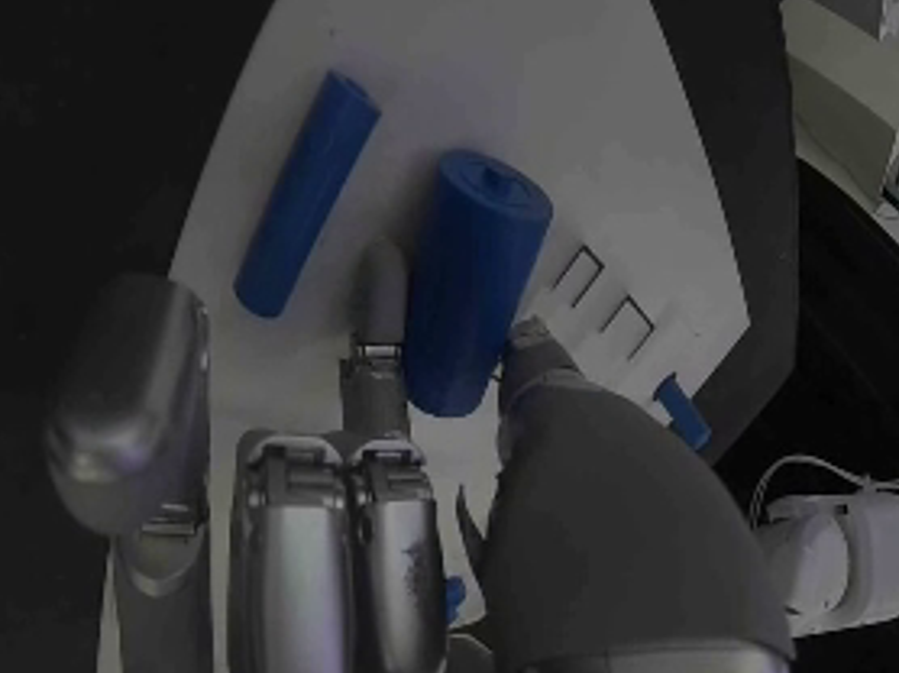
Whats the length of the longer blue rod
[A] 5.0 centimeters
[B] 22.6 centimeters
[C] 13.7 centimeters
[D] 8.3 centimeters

[A]

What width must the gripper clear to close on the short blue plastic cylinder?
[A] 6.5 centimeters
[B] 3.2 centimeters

[B]

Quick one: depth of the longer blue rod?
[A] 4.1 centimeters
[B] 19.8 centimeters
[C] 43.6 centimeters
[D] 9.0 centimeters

[D]

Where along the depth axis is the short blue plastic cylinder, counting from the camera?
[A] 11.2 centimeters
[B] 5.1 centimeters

[A]

